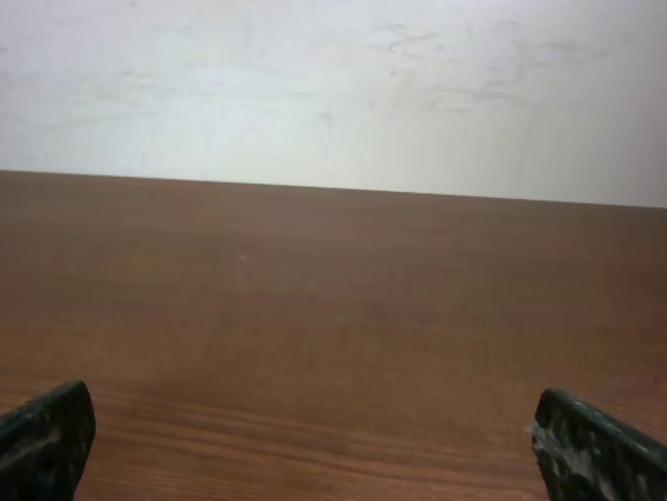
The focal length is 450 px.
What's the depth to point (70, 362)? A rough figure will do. about 0.33 m
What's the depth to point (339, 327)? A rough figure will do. about 0.38 m
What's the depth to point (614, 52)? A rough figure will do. about 0.51 m
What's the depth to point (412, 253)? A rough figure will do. about 0.48 m
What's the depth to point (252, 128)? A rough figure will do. about 0.60 m
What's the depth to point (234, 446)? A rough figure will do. about 0.28 m
